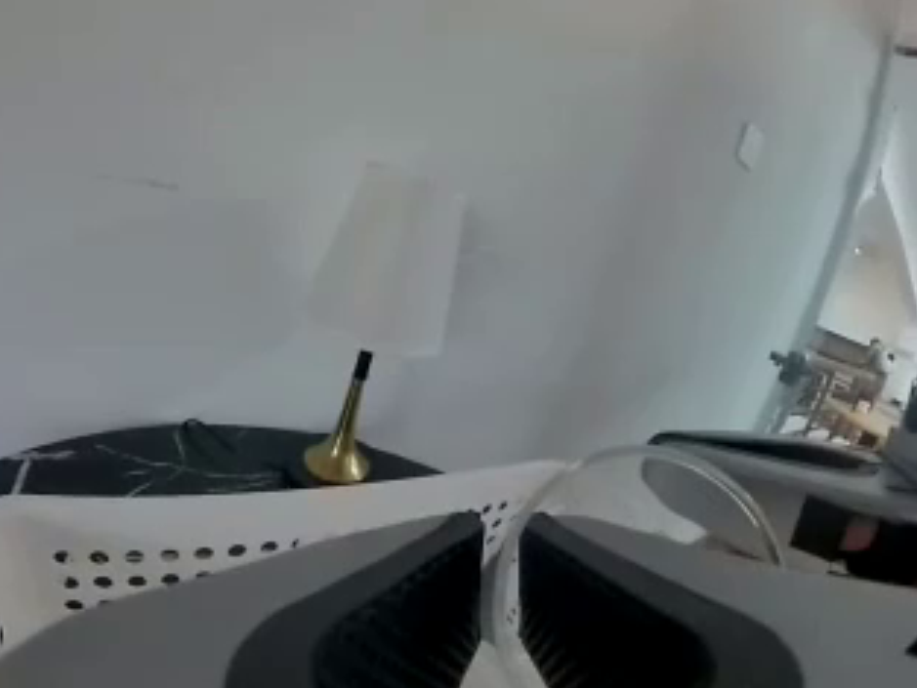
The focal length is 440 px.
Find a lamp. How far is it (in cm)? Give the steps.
Pixel: (388, 273)
Edge pixels: (312, 315), (442, 340)
Apparent span = sqrt((442 - 312)^2 + (340 - 315)^2) = 132 px
True span: about 14.1 cm
Depth = focal length * true span / apparent span = 440 * 14.1 / 132 = 47.0 cm
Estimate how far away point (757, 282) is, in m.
1.165
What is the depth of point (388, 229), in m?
0.421
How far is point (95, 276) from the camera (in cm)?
39.4
